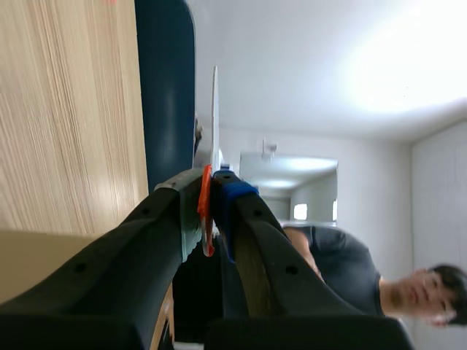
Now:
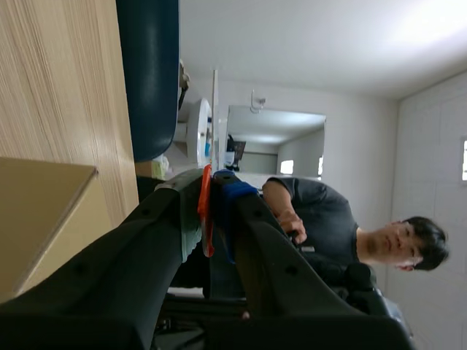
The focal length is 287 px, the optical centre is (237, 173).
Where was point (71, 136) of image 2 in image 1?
[94, 198]
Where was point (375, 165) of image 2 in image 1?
[391, 208]
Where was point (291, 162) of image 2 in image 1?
[304, 206]
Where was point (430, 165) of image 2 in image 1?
[449, 209]
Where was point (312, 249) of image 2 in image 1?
hidden
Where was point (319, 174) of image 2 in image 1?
[334, 219]
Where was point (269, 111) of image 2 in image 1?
[280, 157]
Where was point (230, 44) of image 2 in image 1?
[241, 96]
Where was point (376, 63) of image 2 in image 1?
[384, 110]
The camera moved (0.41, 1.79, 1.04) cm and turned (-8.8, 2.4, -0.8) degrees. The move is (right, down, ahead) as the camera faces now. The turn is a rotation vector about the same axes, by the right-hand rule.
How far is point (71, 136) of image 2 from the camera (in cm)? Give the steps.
Same point in image 1: (94, 198)
Lens distortion: small
With the camera's turn undone = (94, 198) rotated by (8.8, -2.4, 0.8) degrees = (79, 152)
Parallax in y = 152 - 136 = 16 px
Pixels from centre = 152 - 173 = -21 px
Depth = (focal length * move down - pixels from centre * move ahead) / parallax = (287 * 1.79 - (-21) * 1.04) / 16 = (513.73 - (-21.84)) / 16 = 535.57 / 16 = 33.5 cm
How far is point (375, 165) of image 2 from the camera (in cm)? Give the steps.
Same point in image 1: (391, 208)
Lens distortion: small
With the camera's turn undone = (391, 208) rotated by (8.8, -2.4, 0.8) degrees = (375, 165)
Parallax in x = 375 - 375 = 0 px, too small to triangulate
Depth ~ 276.1 cm
